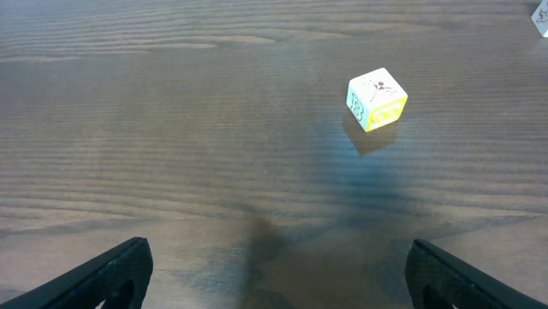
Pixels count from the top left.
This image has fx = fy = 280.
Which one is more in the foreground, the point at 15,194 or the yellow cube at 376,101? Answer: the yellow cube at 376,101
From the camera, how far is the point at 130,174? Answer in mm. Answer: 224 mm
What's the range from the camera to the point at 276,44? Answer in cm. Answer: 28.0 cm
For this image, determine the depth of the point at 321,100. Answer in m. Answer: 0.237 m
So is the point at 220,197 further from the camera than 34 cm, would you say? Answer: no
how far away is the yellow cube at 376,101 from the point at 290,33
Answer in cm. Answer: 13.8 cm
